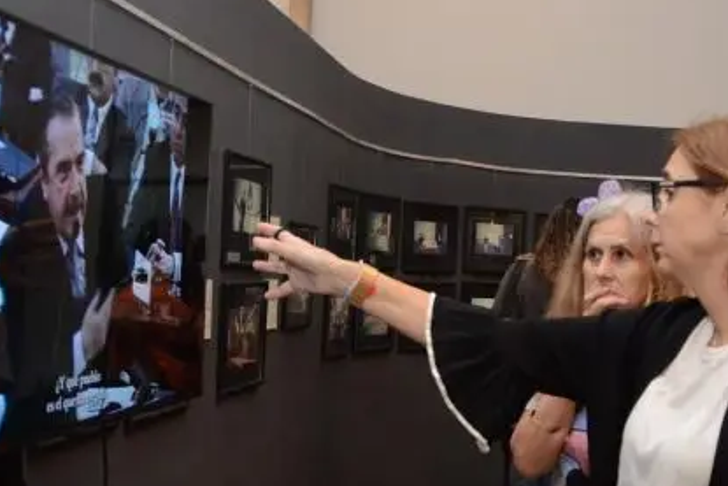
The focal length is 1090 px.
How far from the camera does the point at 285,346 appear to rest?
177 inches

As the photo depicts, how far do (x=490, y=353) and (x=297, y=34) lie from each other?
2914 mm

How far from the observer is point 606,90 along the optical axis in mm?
7820

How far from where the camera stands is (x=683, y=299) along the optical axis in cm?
169

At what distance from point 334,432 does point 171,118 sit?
3.25 m

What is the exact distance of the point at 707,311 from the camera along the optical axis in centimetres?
156

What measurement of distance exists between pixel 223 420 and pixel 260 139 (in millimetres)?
1024

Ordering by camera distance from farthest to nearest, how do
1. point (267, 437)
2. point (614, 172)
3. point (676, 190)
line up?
point (614, 172) > point (267, 437) > point (676, 190)

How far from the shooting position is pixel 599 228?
2.62m

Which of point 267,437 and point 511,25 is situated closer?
point 267,437

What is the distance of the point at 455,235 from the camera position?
639cm

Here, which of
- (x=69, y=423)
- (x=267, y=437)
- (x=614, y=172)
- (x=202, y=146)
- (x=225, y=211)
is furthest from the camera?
(x=614, y=172)

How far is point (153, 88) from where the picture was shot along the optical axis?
2.20 m

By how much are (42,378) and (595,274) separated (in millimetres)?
1368

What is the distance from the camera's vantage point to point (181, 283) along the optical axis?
2.38 m

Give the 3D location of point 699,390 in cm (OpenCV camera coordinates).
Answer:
(46, 20, 148)

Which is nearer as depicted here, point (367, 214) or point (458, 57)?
point (367, 214)

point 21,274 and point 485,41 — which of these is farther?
point 485,41

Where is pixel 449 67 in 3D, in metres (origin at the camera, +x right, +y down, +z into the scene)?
(0.62, -1.26, 7.90)

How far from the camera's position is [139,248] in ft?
6.96

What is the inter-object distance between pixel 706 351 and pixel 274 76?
2882 mm

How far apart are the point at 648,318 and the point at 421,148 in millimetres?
4634

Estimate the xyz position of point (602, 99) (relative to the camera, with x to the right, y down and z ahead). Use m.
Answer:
(1.71, -1.03, 7.82)
